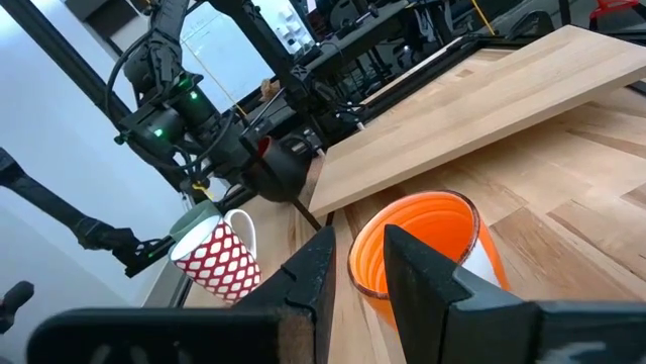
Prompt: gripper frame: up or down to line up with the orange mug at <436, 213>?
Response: Down.

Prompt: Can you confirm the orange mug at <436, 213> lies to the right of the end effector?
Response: Yes.

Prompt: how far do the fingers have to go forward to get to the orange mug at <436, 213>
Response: 0.112 metres.

